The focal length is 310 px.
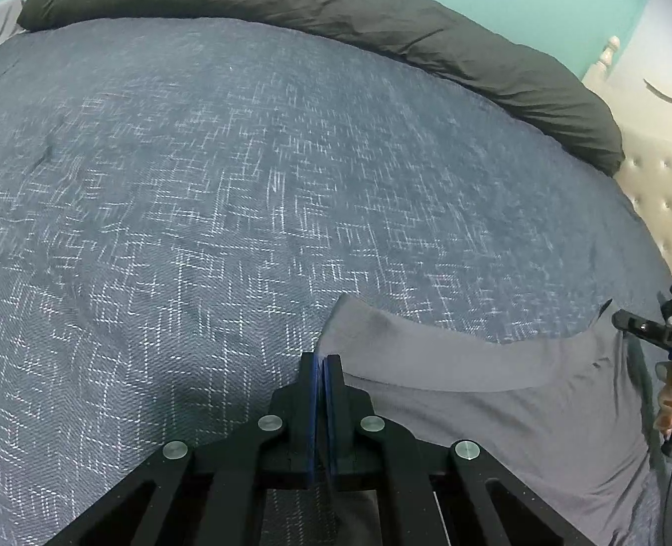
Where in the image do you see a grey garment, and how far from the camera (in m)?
[492,389], 0.150 m

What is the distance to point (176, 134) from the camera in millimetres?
192

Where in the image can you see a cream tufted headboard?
(666, 190)

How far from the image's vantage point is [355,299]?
152mm

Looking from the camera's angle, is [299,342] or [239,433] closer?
[239,433]

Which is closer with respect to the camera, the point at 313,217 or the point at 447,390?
the point at 447,390

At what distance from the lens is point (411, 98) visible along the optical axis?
16.02 inches

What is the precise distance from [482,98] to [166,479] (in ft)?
2.675

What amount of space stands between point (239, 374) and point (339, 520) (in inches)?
2.90

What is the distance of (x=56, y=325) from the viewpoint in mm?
96

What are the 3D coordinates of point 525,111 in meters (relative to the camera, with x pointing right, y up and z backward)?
(0.508, 0.424, -0.615)

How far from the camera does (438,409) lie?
13.3cm

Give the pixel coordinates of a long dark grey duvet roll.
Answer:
[318,6]

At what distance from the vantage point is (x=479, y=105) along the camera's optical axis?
0.561 metres

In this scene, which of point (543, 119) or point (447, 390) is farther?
point (543, 119)

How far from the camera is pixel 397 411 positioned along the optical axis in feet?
0.414

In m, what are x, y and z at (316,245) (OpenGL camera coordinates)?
(-0.011, 0.016, -0.174)

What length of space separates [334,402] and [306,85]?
33.8 centimetres

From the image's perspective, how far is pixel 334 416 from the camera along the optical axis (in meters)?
0.081

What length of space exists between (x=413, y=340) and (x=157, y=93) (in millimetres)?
298
